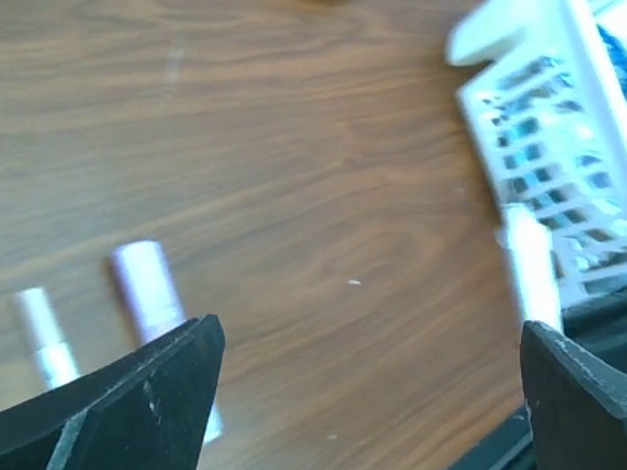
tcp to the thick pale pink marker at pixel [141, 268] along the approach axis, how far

0.120 meters

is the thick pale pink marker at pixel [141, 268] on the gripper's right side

No

